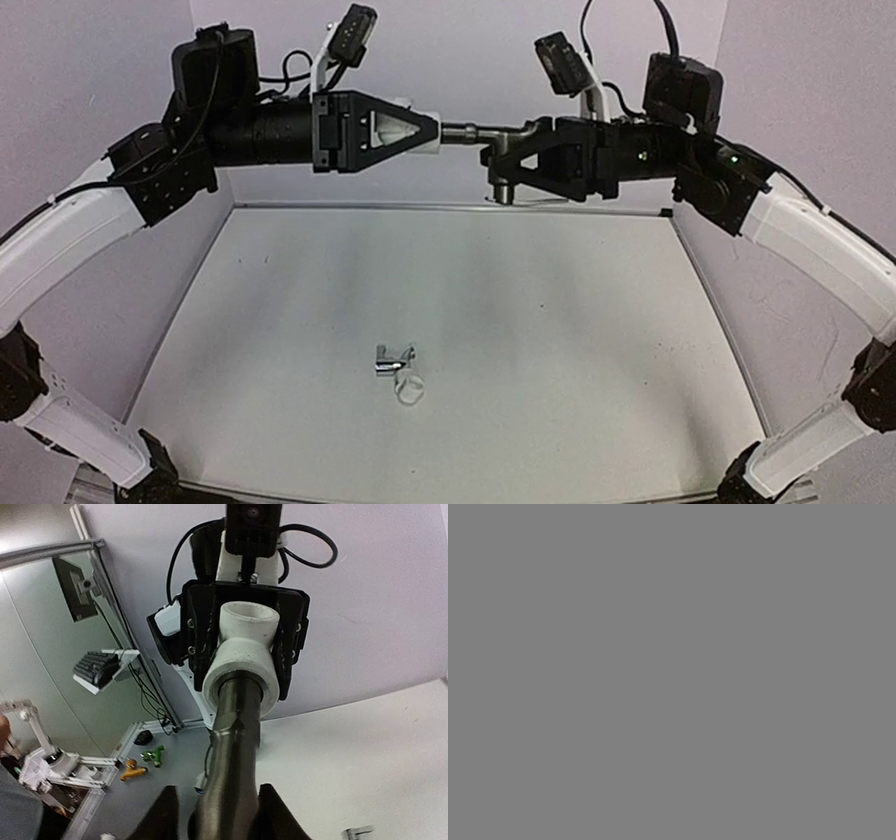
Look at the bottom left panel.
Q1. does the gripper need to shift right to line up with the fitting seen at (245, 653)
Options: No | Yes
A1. Yes

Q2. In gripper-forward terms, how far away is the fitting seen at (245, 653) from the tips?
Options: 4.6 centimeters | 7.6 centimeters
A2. 4.6 centimeters

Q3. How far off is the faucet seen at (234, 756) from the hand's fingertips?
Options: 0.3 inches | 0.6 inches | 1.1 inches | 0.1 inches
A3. 1.1 inches

